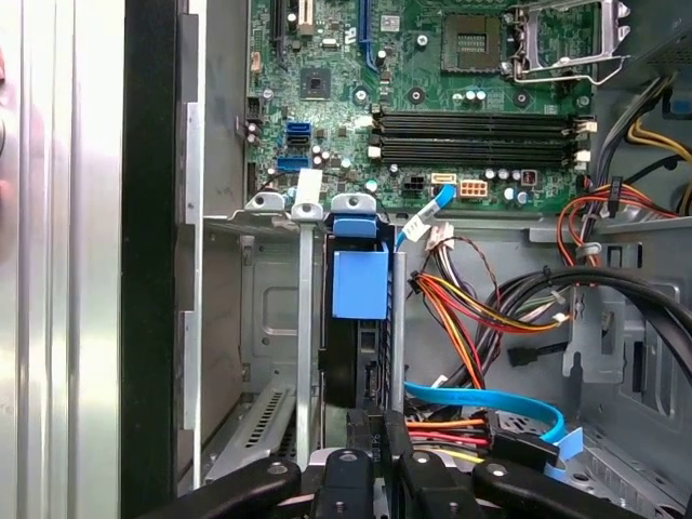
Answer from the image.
- Less than 0.16 m between the lens and the surface at <555, 24>?
Options: Yes | No
- No
- Measure the straight-line distance from the surface at <529, 220> to the surface at <271, 333>.
Options: 0.13 m | 0.34 m | 0.21 m | 0.08 m
- 0.21 m
- please estimate depth for the surface at <271, 333>
Options: 0.62 m | 0.32 m
- 0.32 m
- Measured from the camera, is the surface at <207, 344> farther than the surface at <52, 395>?
Options: No | Yes
- No
- the surface at <337, 178> further from lens than the surface at <146, 133>
Options: No | Yes
- Yes
- What depth would a depth sensor at the camera report for the surface at <529, 220>?
Options: 0.16 m | 0.31 m | 0.04 m | 0.08 m
- 0.31 m
